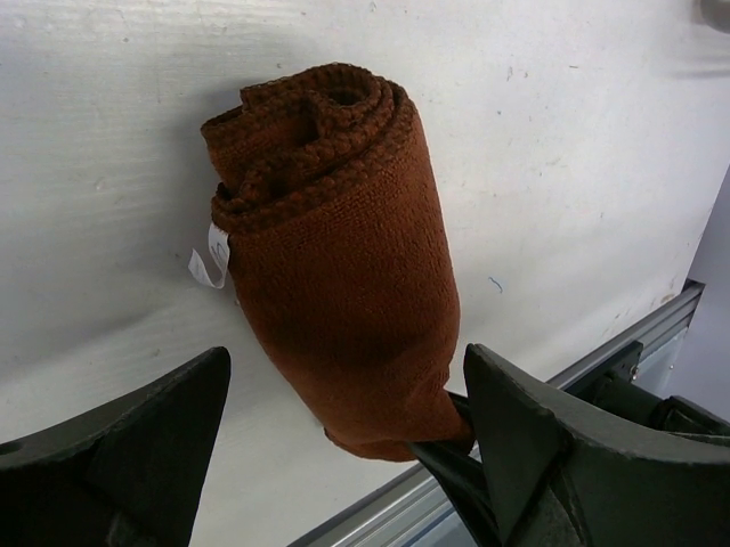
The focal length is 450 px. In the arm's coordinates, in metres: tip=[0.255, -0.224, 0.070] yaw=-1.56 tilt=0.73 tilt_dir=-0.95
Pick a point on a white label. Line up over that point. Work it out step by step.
White label: pixel (219, 250)
Going straight down, the gripper lands at: (347, 350)
Gap right in the picture ≈ -0.031 m
Gap up in the picture ≈ 0.035 m
Picture right, in the arm's axes = (cos(yaw), sin(yaw)) = (cos(-1.56), sin(-1.56)) = (0.011, -1.000)
Picture up, in the arm's axes = (-sin(yaw), cos(yaw)) = (1.000, 0.011)
Move = gap right × picture right + gap up × picture up = -0.031 × (0.011, -1.000) + 0.035 × (1.000, 0.011) = (0.035, 0.031) m
Goal = tip + move = (0.255, -0.224) + (0.035, 0.031) = (0.290, -0.193) m
Length of the move = √(0.035² + 0.031²) = 0.047 m
Lined up already (within 0.02 m)? 0.047 ≥ 0.02, so no
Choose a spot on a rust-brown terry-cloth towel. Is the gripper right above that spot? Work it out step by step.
Rust-brown terry-cloth towel: pixel (325, 202)
Going straight down, the gripper lands at: (347, 350)
Gap right in the picture ≈ -0.007 m
Gap up in the picture ≈ 0.052 m
Picture right, in the arm's axes = (cos(yaw), sin(yaw)) = (cos(-1.56), sin(-1.56)) = (0.011, -1.000)
Picture up, in the arm's axes = (-sin(yaw), cos(yaw)) = (1.000, 0.011)
Move = gap right × picture right + gap up × picture up = -0.007 × (0.011, -1.000) + 0.052 × (1.000, 0.011) = (0.052, 0.008) m
Goal = tip + move = (0.255, -0.224) + (0.052, 0.008) = (0.307, -0.216) m
Length of the move = √(0.052² + 0.008²) = 0.053 m
Lined up (within 0.02 m)? 0.053 ≥ 0.02, so no
